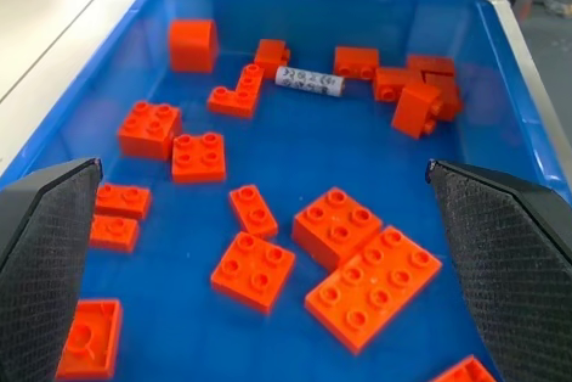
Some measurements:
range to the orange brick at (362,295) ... 21cm.
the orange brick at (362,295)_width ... 3cm.
